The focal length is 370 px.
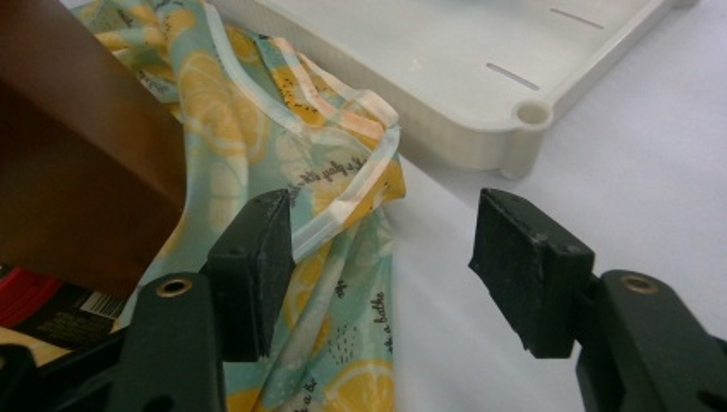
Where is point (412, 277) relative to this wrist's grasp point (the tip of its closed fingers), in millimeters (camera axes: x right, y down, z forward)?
(14, 26, 59)

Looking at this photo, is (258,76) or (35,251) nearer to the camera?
(35,251)

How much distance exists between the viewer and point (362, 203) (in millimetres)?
137

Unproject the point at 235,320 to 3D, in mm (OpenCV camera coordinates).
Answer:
(-24, 22, 71)

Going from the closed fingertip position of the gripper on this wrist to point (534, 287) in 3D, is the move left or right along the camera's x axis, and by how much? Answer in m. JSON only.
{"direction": "right", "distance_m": 0.027}

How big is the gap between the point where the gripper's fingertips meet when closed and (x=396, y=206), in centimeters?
8.0

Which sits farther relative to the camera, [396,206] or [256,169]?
[396,206]

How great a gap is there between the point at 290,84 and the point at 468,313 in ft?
0.480

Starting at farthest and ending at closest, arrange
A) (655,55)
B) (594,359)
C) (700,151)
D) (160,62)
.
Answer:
1. (160,62)
2. (655,55)
3. (700,151)
4. (594,359)

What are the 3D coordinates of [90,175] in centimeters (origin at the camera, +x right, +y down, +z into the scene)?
(-7.1, -0.8, 9.7)

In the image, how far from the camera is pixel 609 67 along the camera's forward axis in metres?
0.201

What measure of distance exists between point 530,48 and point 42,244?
252mm

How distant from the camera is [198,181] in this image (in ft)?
0.395

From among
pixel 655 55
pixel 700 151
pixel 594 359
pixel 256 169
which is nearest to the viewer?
pixel 594 359

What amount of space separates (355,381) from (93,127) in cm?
12.1

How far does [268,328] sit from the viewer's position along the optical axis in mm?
75

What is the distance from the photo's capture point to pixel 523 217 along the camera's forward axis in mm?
85

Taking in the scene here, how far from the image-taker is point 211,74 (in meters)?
0.141

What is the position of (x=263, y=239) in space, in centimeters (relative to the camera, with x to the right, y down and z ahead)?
(-2.0, 0.7, 7.6)

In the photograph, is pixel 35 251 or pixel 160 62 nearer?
pixel 35 251

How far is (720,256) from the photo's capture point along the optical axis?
150 mm

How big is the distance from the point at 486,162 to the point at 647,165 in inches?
3.01

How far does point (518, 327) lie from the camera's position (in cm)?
8.4

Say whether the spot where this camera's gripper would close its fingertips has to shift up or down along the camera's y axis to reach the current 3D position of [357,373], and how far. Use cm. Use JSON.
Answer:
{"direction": "down", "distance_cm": 5.9}

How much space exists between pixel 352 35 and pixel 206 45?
0.447 feet

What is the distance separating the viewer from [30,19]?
3.52 inches

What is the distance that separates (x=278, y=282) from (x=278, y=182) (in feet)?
0.248
